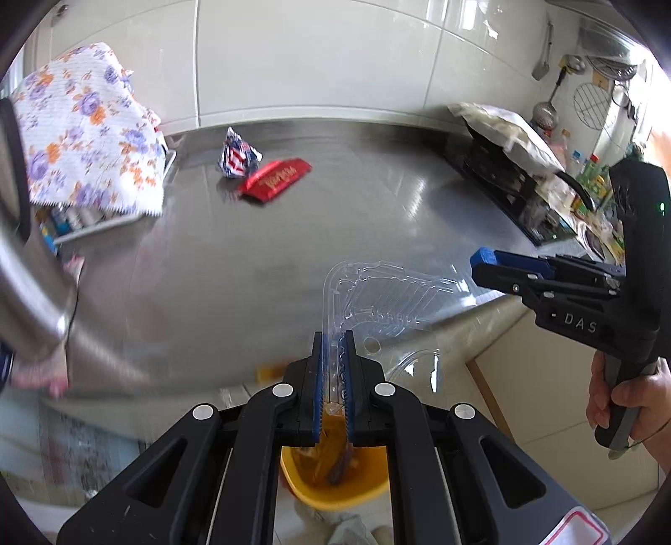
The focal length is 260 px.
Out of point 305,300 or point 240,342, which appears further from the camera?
point 305,300

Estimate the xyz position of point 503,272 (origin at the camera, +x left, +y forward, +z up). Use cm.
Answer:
(-11.7, 14.9, 0.2)

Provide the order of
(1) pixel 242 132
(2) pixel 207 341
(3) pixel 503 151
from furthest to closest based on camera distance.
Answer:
(1) pixel 242 132
(3) pixel 503 151
(2) pixel 207 341

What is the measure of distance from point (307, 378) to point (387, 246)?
0.264 m

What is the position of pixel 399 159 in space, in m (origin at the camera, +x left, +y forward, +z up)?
(-0.151, 0.538, 0.267)

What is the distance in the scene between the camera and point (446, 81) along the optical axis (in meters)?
0.534

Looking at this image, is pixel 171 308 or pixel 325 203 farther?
pixel 325 203

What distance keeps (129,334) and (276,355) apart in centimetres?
16.3

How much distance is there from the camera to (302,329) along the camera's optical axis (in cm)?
23.7

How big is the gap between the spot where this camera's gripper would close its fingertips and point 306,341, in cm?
10.5

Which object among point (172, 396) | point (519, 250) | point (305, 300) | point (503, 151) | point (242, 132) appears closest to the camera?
point (172, 396)

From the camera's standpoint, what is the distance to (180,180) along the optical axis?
0.392 m

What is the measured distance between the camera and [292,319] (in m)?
0.242

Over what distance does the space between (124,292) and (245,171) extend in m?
0.285

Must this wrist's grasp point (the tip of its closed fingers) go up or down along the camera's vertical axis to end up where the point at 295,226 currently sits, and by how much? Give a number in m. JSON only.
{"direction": "up", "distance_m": 0.099}

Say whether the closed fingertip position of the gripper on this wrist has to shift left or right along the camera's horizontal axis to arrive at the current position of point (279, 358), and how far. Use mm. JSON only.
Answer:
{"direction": "left", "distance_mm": 48}

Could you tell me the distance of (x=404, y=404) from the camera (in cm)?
6.9

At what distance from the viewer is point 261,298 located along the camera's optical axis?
253 mm

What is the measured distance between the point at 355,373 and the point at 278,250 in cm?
23.3

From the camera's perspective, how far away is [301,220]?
343 millimetres

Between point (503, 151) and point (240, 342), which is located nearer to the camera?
point (240, 342)

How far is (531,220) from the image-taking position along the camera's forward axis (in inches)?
18.11

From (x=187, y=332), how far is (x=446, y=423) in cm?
23.3

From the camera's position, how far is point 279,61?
1.341ft

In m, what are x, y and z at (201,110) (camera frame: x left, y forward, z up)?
(0.295, 0.433, 0.367)

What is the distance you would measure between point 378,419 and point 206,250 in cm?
28.6

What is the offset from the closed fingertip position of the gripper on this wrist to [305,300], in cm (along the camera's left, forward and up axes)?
(2.8, 12.8, 0.9)
